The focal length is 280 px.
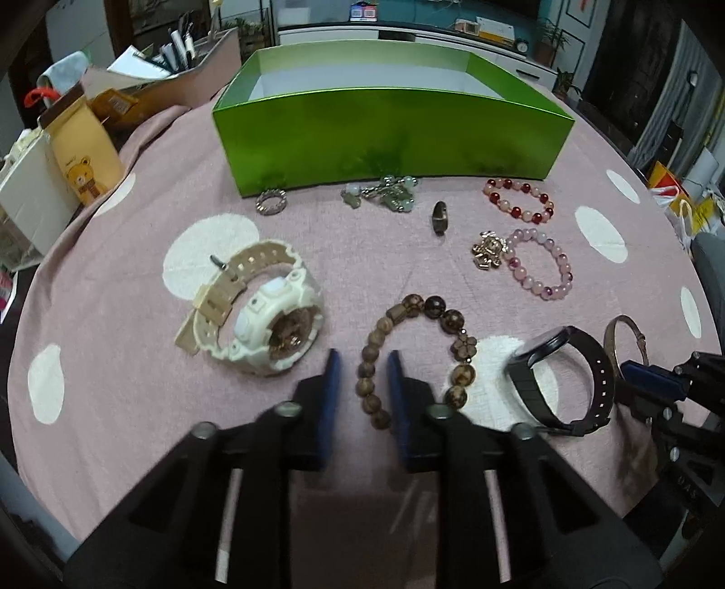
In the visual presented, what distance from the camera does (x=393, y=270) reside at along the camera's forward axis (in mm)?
157

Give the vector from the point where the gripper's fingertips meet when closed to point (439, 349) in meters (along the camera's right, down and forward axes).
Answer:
(0.039, -0.004, 0.003)

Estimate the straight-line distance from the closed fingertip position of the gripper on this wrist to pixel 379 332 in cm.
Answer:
1.6

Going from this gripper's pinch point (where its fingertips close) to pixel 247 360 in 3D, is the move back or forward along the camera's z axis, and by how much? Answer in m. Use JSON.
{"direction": "back", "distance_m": 0.029}

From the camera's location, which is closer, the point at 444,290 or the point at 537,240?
the point at 444,290

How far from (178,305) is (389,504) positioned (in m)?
0.15

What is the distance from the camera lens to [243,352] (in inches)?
3.89

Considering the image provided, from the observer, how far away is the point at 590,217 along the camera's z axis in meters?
0.20

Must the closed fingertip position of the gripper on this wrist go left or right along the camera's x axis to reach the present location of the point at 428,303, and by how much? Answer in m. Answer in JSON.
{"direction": "right", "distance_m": 0.034}

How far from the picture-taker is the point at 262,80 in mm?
253

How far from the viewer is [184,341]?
120 mm

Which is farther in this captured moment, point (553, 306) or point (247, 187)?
point (247, 187)

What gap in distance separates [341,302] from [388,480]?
9.2 cm

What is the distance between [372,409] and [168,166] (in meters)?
0.28

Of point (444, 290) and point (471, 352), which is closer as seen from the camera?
point (471, 352)

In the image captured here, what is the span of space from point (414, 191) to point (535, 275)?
10.3 centimetres

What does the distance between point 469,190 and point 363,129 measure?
9.6 cm

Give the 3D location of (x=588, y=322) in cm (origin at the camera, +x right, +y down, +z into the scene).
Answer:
(15.4, 2.4, 14.2)

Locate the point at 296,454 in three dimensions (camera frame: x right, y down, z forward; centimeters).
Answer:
(-1.7, 4.2, 6.0)

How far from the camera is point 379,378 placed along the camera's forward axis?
0.414 ft

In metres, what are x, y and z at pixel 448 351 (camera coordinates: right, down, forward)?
(0.043, 0.032, 0.134)

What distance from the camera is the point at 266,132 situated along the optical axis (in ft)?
0.47

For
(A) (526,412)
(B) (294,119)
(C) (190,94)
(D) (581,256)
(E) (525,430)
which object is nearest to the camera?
(E) (525,430)

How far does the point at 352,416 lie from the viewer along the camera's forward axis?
0.12 meters

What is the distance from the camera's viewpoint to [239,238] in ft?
0.54

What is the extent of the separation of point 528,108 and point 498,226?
97mm

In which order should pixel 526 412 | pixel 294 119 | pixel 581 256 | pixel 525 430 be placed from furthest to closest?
pixel 581 256 → pixel 294 119 → pixel 526 412 → pixel 525 430
